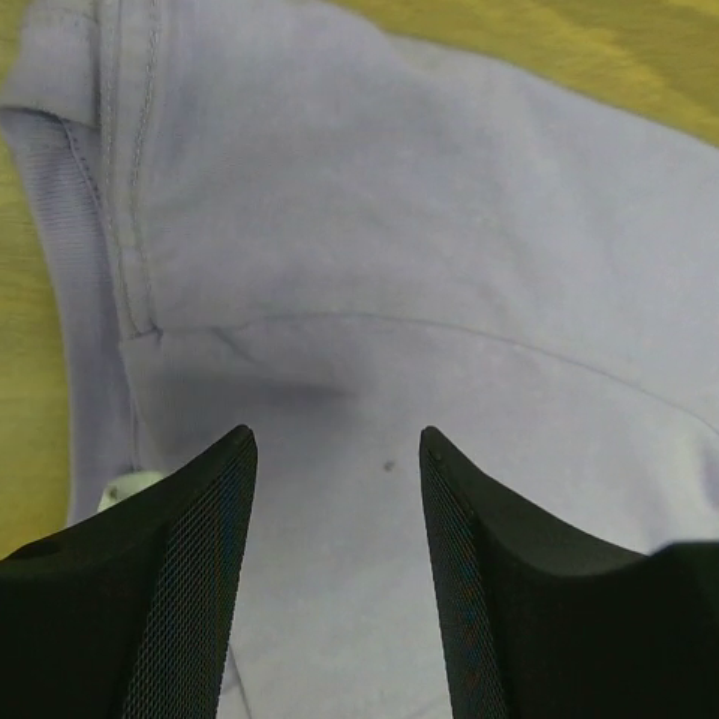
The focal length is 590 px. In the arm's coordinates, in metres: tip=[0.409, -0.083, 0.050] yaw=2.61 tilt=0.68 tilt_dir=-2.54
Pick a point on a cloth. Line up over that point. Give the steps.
Cloth: at (475, 300)
Where the gripper would land: (310, 410)
Gap right in the picture ≈ 0.051 m
Gap up in the picture ≈ 0.030 m
Picture right, in the arm's axes = (cos(yaw), sin(yaw)) = (cos(2.61), sin(2.61)) = (-0.862, 0.507)
Picture up, in the arm's axes = (-sin(yaw), cos(yaw)) = (-0.507, -0.862)
Move = gap right × picture right + gap up × picture up = 0.051 × (-0.862, 0.507) + 0.030 × (-0.507, -0.862) = (-0.059, 0.000) m
Goal = tip + move = (0.409, -0.083) + (-0.059, 0.000) = (0.350, -0.083) m
Length of the move = √((-0.059)² + 0.000²) = 0.059 m
Lined up already (within 0.02 m)? 0.059 ≥ 0.02, so no
